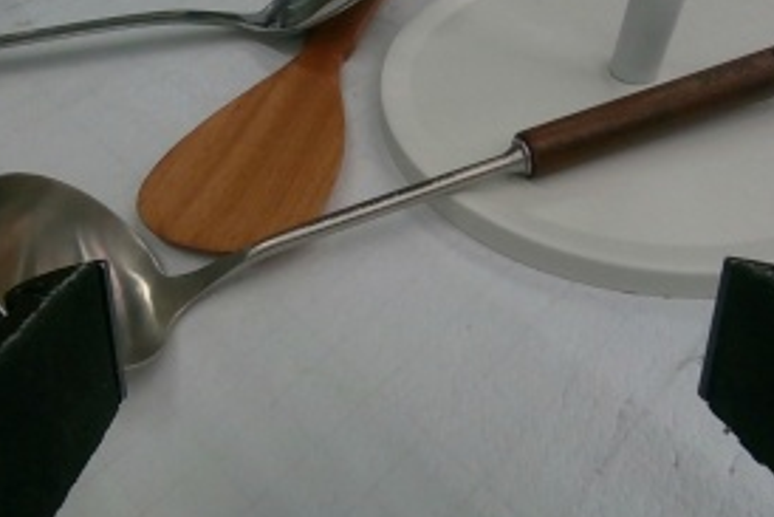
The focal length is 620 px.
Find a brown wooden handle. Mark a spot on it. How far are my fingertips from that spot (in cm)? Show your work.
Where the fingertips would meet: pixel (394, 291), depth ≈ 11.2 cm
Brown wooden handle: pixel (749, 80), depth ≈ 21.4 cm
Ahead = object depth - fingertip depth = 21.4 - 11.2 = 10.2 cm
Right of the fingertips ≈ 13.3 cm
Down from the fingertips ≈ -6.8 cm
Straight-line distance = √(ahead² + right² + down²) = √(10.2² + 13.3² + (-6.8)²) = 18.1 cm
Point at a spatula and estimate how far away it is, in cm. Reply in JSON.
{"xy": [238, 185], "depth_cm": 23.6}
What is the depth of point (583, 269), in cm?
19.6
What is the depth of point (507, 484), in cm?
16.2
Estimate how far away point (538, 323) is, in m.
0.192
